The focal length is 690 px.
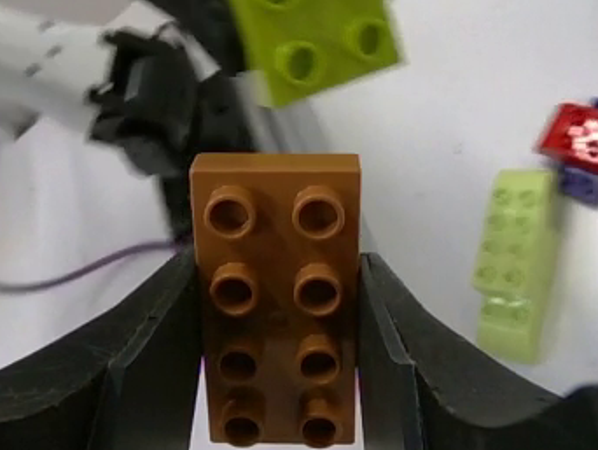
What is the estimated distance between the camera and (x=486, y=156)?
454 mm

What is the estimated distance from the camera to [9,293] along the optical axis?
0.72 metres

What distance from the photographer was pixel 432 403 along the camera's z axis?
0.233 ft

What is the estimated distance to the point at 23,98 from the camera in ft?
1.52

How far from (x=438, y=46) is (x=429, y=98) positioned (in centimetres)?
4.5

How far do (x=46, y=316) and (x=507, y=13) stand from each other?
49.7 centimetres

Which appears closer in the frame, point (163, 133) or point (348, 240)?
point (348, 240)

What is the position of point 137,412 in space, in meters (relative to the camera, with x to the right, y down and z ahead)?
(-0.021, 0.024, 0.089)

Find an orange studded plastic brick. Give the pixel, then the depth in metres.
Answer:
(277, 307), 0.134 metres

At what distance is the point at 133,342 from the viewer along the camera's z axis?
0.09 m

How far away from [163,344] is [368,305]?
0.108ft

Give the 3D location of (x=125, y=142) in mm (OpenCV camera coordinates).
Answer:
(-122, -58, 482)

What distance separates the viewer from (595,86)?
426 mm

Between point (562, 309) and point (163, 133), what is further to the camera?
point (163, 133)

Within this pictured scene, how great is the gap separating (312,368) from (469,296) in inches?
12.13

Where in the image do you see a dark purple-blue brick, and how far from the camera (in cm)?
(584, 184), 40.0 cm

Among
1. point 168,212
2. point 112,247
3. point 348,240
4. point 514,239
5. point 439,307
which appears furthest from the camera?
point 112,247

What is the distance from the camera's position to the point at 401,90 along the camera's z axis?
0.52 meters

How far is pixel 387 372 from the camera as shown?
8.9 cm
